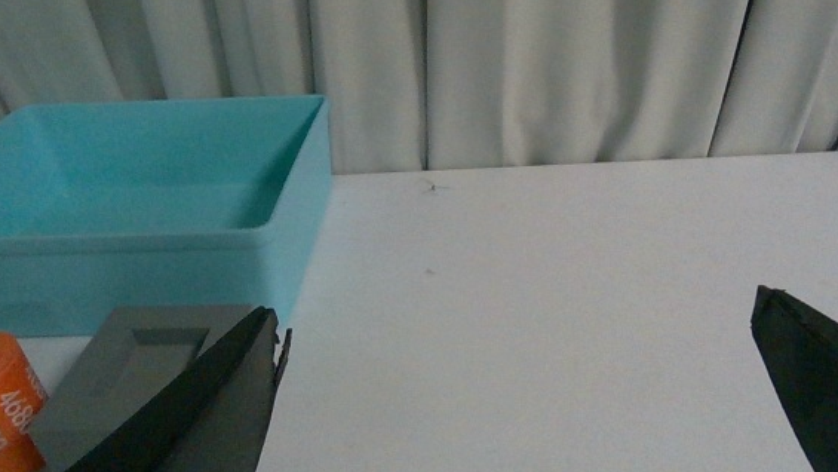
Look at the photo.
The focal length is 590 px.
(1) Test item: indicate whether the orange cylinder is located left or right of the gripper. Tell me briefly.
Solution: Looks like left.
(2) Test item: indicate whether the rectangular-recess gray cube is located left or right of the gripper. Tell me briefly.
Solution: Looks like left.
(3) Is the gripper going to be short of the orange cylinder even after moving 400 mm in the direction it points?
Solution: No.
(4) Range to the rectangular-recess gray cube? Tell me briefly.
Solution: Depth: 362 mm.
